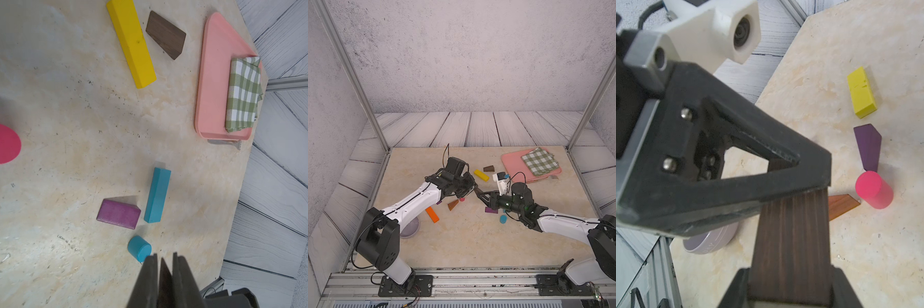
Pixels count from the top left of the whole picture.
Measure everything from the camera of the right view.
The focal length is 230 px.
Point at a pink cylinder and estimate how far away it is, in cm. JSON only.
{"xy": [874, 191], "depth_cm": 23.4}
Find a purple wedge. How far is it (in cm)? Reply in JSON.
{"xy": [867, 145], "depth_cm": 27.1}
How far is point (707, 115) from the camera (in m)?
0.10
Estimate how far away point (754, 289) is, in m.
0.07
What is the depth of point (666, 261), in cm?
51.2
